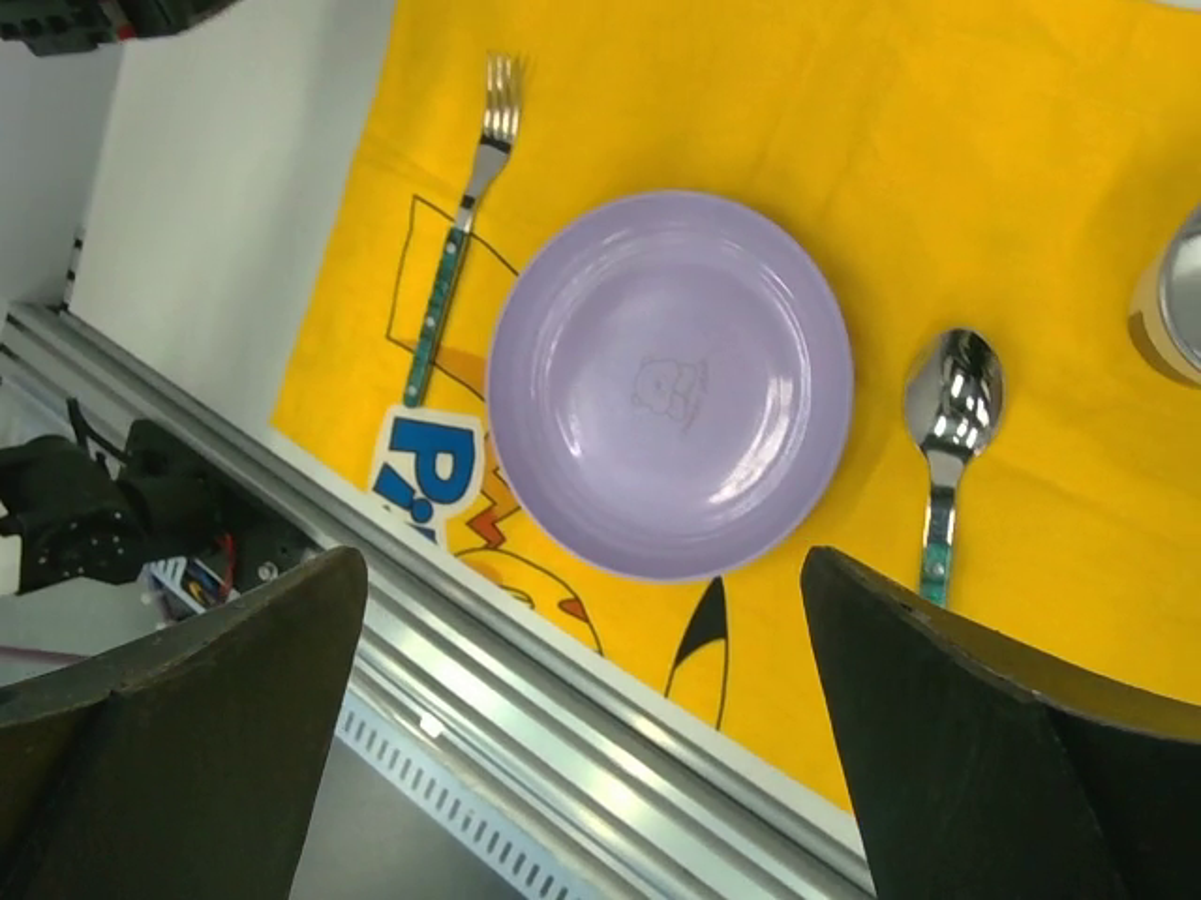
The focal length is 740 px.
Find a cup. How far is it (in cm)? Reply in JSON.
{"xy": [1166, 308], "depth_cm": 24.1}
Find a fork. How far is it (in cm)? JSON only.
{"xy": [501, 111], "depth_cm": 43.0}
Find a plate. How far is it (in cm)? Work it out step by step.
Pixel: (672, 379)
Opposite edges: (669, 192), (669, 580)
Span in the image = 580 - 192 = 388 px
Actual span ≈ 19.7 cm
Distance from the camera = focal length * actual span / span in the image = 740 * 19.7 / 388 = 37.6 cm
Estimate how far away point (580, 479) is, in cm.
42.0
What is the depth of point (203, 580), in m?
0.57
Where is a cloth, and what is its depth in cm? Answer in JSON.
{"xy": [982, 164], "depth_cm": 32.8}
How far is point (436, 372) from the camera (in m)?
0.46
